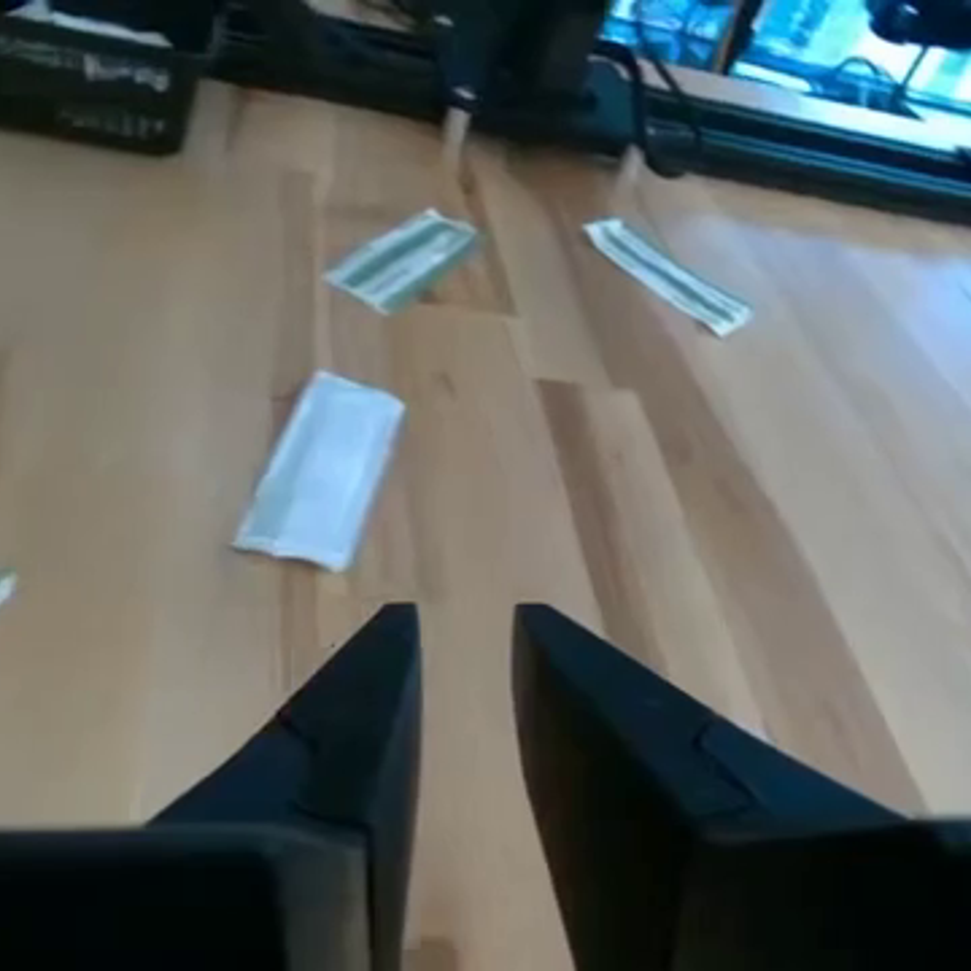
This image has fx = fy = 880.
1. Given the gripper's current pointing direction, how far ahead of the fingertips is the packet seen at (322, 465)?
around 17.7 centimetres
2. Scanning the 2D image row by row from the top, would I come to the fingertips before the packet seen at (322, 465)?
nope
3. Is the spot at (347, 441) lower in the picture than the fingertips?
nope
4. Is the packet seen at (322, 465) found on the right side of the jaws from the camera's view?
nope
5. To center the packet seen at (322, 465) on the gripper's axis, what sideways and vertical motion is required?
3.5 centimetres left, then 3.9 centimetres down
